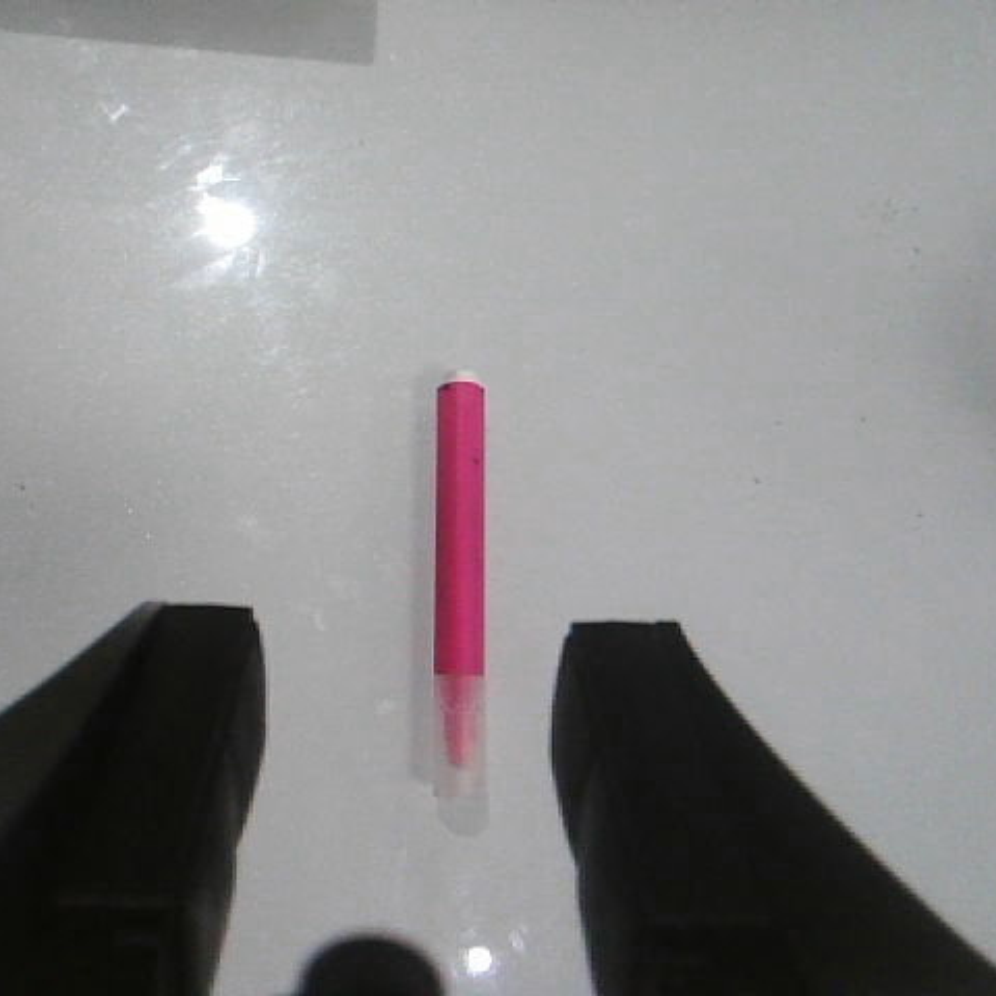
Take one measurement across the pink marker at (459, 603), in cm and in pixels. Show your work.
Physical span ≈ 13.1 cm
Opposite edges: (459, 372), (459, 793)
Span in the image = 793 - 372 = 421 px
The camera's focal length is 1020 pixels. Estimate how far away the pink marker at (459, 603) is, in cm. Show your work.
Distance from the camera = focal length · physical span / span in the image = 1020 · 13.1 / 421 = 31.7 cm
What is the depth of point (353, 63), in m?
0.370
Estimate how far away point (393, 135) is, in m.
0.363
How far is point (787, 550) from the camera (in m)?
0.333
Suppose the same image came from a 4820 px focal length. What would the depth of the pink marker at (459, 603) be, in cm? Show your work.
Distance from the camera = focal length · physical span / span in the image = 4820 · 13.1 / 421 = 150.0 cm
